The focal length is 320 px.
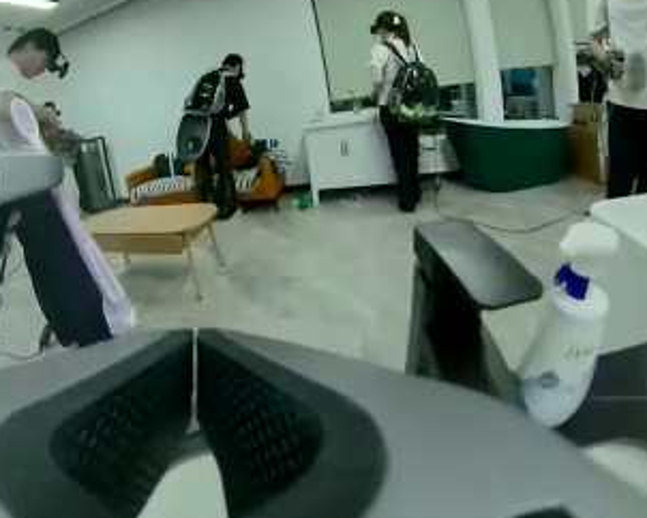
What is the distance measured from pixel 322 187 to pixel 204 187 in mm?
1105

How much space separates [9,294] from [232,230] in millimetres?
1871

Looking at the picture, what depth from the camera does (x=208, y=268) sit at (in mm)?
2101

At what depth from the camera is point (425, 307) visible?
22.9cm

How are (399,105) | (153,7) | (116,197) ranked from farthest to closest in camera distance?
1. (116,197)
2. (153,7)
3. (399,105)

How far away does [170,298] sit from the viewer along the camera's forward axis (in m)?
1.780

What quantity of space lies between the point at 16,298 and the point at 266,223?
2.072m

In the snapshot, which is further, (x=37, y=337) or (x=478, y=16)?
(x=478, y=16)

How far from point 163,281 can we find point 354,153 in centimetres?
195.7

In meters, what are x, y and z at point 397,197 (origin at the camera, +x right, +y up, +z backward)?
(0.694, 0.540, -3.117)

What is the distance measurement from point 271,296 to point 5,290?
2007 mm

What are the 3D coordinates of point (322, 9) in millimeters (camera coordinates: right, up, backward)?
(172, 2466, -2759)

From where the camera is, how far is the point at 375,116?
9.006 ft

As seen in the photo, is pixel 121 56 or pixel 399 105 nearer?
pixel 399 105

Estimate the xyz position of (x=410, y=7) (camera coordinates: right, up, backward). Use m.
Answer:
(1.068, 2.384, -2.773)

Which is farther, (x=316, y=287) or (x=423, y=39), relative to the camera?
(x=423, y=39)

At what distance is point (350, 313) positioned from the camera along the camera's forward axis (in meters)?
1.701

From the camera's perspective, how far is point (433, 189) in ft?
10.548

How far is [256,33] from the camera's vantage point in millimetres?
2813

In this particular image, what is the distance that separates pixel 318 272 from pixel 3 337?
1912 mm

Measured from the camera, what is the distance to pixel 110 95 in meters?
3.014

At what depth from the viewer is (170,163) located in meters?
3.342

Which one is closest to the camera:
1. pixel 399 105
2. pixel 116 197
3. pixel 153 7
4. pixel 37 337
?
pixel 37 337
